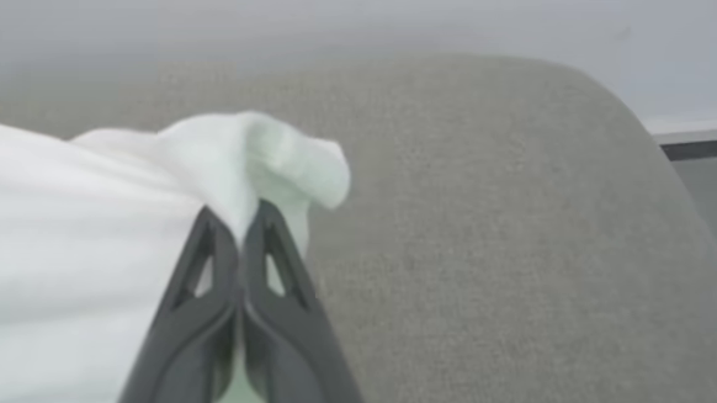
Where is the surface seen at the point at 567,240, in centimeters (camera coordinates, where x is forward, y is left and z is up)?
(35.9, -11.2, -2.1)

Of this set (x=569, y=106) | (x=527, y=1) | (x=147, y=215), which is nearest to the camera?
(x=147, y=215)

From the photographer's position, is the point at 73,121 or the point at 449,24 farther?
the point at 449,24

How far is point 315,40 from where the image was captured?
0.558 meters

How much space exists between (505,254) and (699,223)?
124mm

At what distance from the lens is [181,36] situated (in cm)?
52.3

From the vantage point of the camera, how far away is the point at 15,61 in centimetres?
50.2

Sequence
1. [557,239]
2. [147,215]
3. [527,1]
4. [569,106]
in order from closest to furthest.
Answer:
[147,215]
[557,239]
[569,106]
[527,1]

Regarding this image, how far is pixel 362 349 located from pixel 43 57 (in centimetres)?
40.9

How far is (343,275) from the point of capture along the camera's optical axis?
323mm

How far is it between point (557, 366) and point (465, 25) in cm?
36.1

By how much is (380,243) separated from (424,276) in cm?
2.9

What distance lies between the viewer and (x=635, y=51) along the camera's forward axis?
0.657 metres

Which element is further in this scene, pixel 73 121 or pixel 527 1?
pixel 527 1

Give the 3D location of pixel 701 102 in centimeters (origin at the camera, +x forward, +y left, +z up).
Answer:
(75.1, -37.9, 11.2)

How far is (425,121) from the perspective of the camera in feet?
1.315

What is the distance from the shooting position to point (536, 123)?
1.356 feet

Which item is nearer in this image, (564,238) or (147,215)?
(147,215)

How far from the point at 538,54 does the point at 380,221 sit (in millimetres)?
365

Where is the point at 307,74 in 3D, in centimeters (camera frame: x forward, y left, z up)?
(42.2, 3.6, 9.0)

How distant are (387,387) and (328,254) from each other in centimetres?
7.5

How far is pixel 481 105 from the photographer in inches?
16.42

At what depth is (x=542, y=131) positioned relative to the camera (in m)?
0.410
